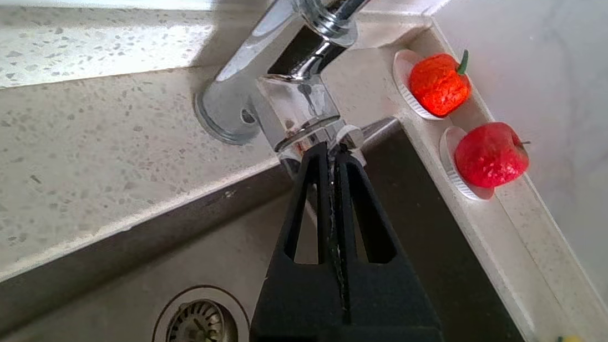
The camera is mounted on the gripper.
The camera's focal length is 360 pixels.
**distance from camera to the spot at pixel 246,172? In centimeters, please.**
approx. 25.3 cm

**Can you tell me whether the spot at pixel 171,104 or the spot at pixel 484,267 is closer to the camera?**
the spot at pixel 171,104

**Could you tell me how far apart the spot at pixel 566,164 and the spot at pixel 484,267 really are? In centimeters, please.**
approx. 17.5 cm

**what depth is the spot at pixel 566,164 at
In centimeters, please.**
approx. 47.4 cm

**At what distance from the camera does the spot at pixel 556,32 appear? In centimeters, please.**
approx. 44.6 cm

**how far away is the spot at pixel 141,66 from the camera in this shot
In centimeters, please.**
approx. 22.6 cm

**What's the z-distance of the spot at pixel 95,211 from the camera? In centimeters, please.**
approx. 18.1 cm

